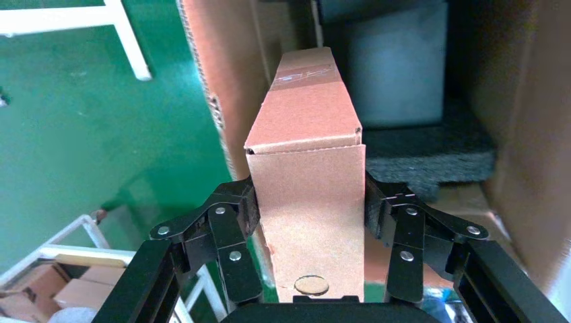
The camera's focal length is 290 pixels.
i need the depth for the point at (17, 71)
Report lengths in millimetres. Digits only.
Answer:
1237
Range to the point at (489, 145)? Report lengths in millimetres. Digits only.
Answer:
379
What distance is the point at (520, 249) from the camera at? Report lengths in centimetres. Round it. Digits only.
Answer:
33
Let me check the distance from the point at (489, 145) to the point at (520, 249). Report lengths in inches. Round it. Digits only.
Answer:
5
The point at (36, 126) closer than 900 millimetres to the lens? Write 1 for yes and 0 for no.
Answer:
0
